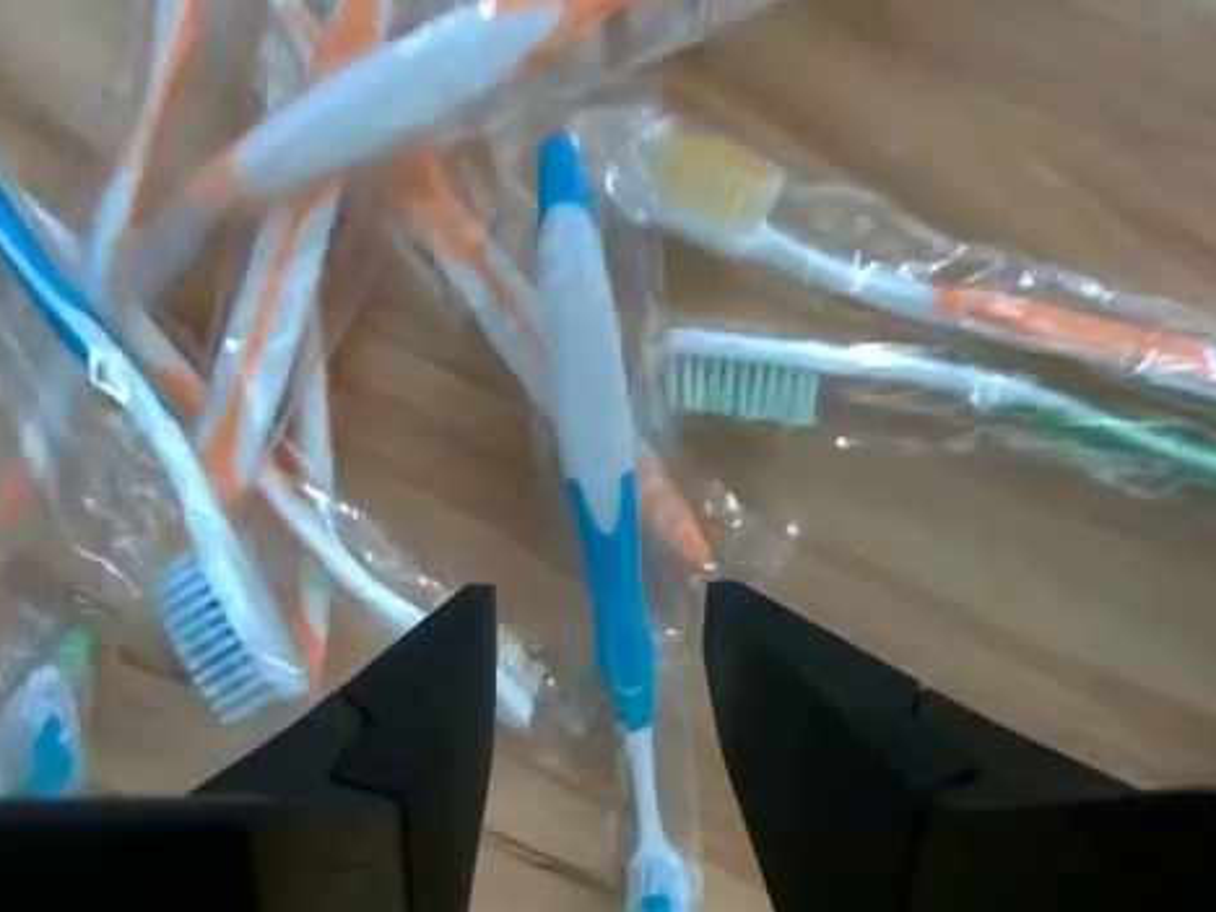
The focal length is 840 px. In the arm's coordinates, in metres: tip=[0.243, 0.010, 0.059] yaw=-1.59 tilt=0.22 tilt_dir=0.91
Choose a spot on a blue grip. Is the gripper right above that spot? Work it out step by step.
Blue grip: at (624, 640)
Spot straight below the gripper: (638, 500)
Error right in the picture ≈ -0.002 m
Error up in the picture ≈ -0.029 m
Picture right, in the arm's axes = (cos(yaw), sin(yaw)) = (cos(-1.59), sin(-1.59)) = (-0.019, -1.000)
Picture up, in the arm's axes = (-sin(yaw), cos(yaw)) = (1.000, -0.019)
Move = error right × picture right + error up × picture up = -0.002 × (-0.019, -1.000) + (-0.029) × (1.000, -0.019) = (-0.029, 0.003) m
Target = tip + move = (0.243, 0.010) + (-0.029, 0.003) = (0.214, 0.013) m
Distance to move = √((-0.029)² + 0.003²) = 0.029 m
Lined up (within 0.02 m)? 0.029 ≥ 0.02, so no
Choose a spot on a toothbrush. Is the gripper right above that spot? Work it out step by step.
Toothbrush: at (583, 333)
Spot straight below the gripper: (638, 500)
Error right in the picture ≈ -0.012 m
Error up in the picture ≈ 0.032 m
Picture right, in the arm's axes = (cos(yaw), sin(yaw)) = (cos(-1.59), sin(-1.59)) = (-0.019, -1.000)
Picture up, in the arm's axes = (-sin(yaw), cos(yaw)) = (1.000, -0.019)
Move = error right × picture right + error up × picture up = -0.012 × (-0.019, -1.000) + 0.032 × (1.000, -0.019) = (0.032, 0.011) m
Target = tip + move = (0.243, 0.010) + (0.032, 0.011) = (0.275, 0.021) m
Distance to move = √(0.032² + 0.011²) = 0.034 m
Lined up (within 0.02 m)? 0.034 ≥ 0.02, so no
